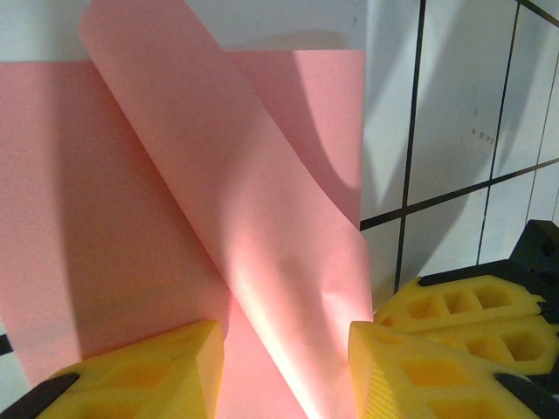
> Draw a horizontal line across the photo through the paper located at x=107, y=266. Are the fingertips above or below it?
The fingertips appear below the paper located at x=107, y=266 in the photo.
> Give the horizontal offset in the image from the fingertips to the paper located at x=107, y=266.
3.7cm to the left, approximately.
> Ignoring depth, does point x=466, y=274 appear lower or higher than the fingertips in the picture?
In the picture, point x=466, y=274 appears higher than the fingertips.
